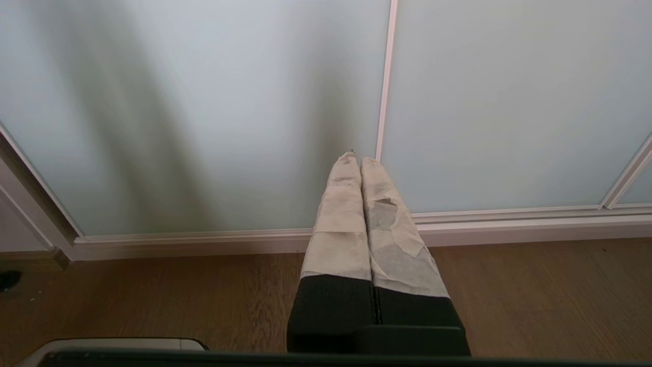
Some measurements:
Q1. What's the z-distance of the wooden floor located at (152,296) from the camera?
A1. Looks like 84.4 cm.

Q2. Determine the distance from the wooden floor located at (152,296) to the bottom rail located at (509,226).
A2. Around 95.0 cm.

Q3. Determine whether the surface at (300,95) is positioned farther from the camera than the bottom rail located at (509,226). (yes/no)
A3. No

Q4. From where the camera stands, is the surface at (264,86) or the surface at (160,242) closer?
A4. It looks like the surface at (264,86) is nearer.

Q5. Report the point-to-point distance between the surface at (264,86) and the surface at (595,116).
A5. Looks like 69.2 cm.

